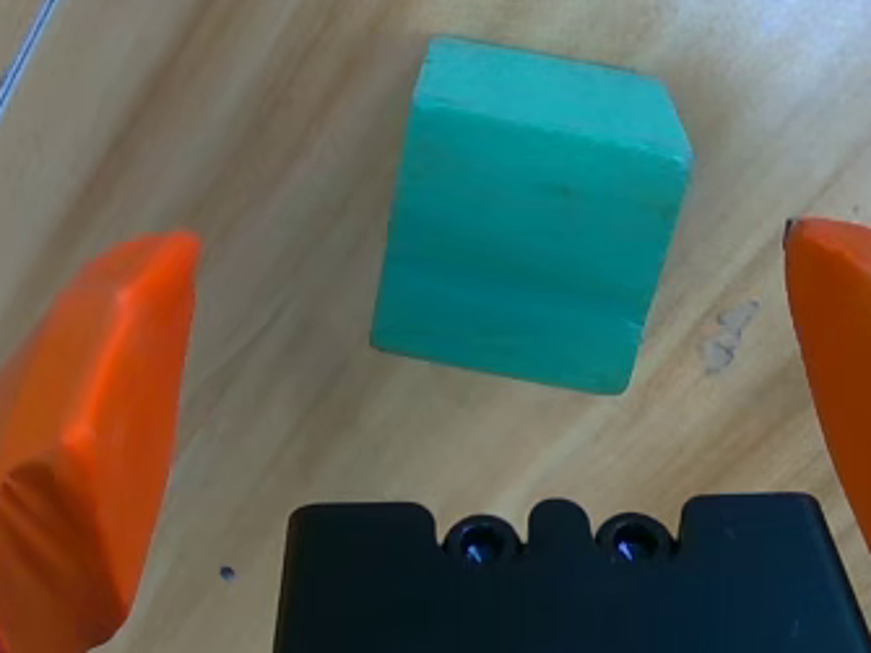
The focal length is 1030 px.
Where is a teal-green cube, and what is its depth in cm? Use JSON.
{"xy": [542, 188], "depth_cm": 14.5}
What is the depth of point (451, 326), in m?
0.15
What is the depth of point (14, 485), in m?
0.09
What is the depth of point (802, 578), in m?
0.07
